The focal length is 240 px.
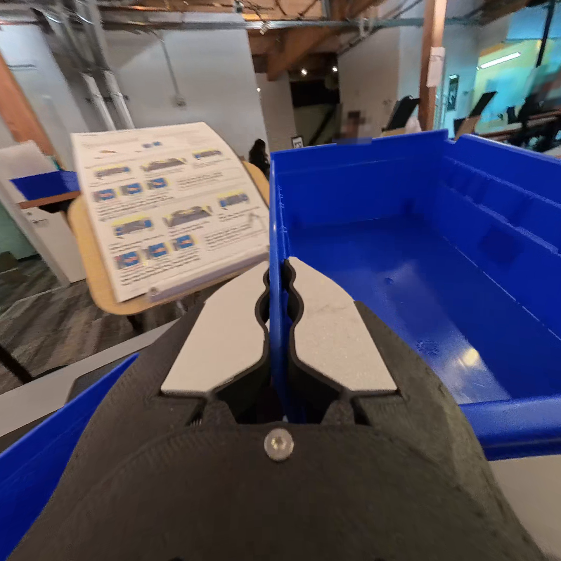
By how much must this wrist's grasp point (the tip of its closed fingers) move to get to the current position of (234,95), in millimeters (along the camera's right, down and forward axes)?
(-789, -3157, 3892)

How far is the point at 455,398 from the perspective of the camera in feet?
0.505

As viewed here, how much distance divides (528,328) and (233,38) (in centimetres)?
537.2

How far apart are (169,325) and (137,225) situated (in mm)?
284

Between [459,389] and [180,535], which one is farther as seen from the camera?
[459,389]

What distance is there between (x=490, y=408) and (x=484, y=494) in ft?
0.240

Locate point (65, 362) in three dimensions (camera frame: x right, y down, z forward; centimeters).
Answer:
(-160.6, 61.0, 175.7)

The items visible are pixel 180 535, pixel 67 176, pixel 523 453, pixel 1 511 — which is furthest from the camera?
pixel 67 176

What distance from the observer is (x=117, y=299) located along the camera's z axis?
337mm

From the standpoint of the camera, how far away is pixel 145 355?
0.072 metres

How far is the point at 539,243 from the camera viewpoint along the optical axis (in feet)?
0.581

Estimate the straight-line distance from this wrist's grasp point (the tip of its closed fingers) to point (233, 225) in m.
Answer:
0.309

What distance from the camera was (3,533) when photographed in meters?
0.245

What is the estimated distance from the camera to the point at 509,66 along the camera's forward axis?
4945mm

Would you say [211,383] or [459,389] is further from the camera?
[459,389]

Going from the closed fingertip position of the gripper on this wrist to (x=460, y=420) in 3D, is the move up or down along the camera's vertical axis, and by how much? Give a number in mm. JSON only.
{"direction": "down", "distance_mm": 44}

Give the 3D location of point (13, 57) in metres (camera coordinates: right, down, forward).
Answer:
(-2.776, -2.323, 2.450)

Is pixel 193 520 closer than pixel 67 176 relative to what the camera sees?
Yes

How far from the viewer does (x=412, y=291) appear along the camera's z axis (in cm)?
22.1

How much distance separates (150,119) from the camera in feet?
11.800

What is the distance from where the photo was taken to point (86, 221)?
1.232ft

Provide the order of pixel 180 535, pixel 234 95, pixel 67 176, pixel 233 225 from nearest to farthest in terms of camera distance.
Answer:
pixel 180 535 < pixel 233 225 < pixel 67 176 < pixel 234 95

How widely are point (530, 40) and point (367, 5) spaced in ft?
12.408

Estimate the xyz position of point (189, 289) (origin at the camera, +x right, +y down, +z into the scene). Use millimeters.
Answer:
(-142, 14, 367)

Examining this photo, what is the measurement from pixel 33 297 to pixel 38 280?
3.184 feet

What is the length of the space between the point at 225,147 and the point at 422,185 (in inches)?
15.77

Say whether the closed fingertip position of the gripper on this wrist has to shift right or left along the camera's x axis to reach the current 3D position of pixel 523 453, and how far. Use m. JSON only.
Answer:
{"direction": "right", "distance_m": 0.106}
